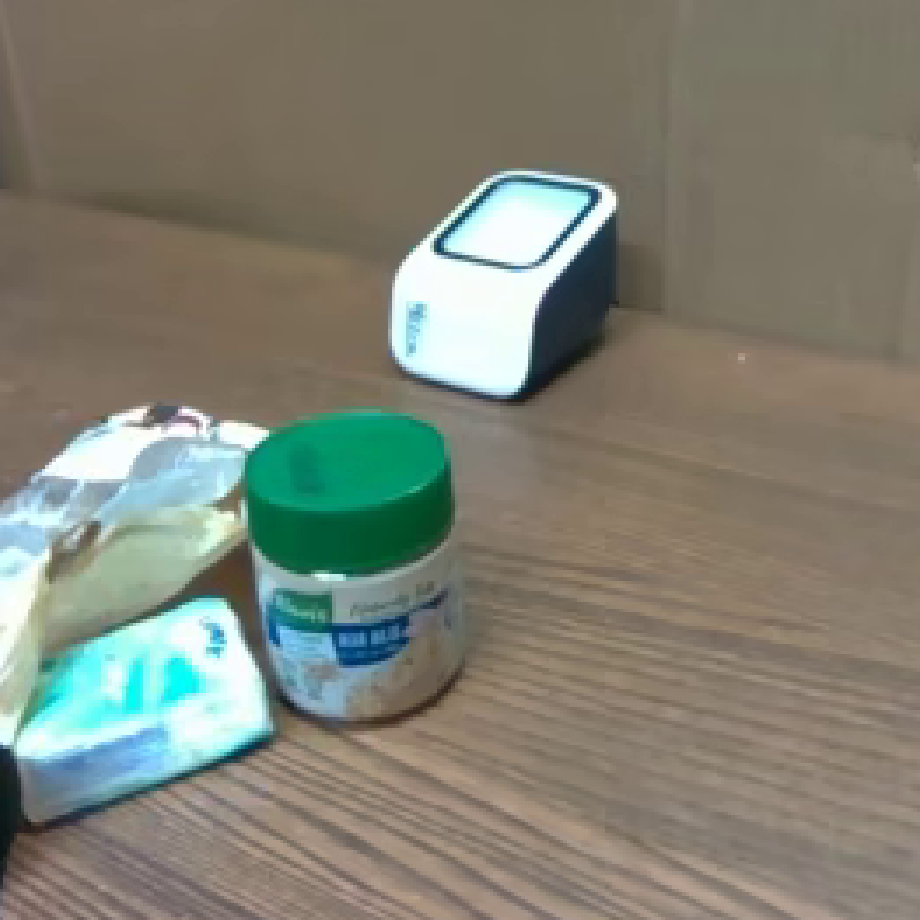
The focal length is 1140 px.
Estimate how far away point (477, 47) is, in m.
0.717
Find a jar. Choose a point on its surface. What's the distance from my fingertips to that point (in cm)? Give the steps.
Where the fingertips would meet: at (592, 783), depth ≈ 9.5 cm
Jar: at (351, 505), depth ≈ 34.2 cm
Forward = object depth - fingertip depth = 34.2 - 9.5 = 24.7 cm
Right of the fingertips ≈ -7.3 cm
Down from the fingertips ≈ 0.7 cm
Straight-line distance = √(forward² + right² + down²) = √(24.7² + (-7.3)² + 0.7²) = 25.8 cm
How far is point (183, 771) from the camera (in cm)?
35.3
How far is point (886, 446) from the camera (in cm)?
55.4
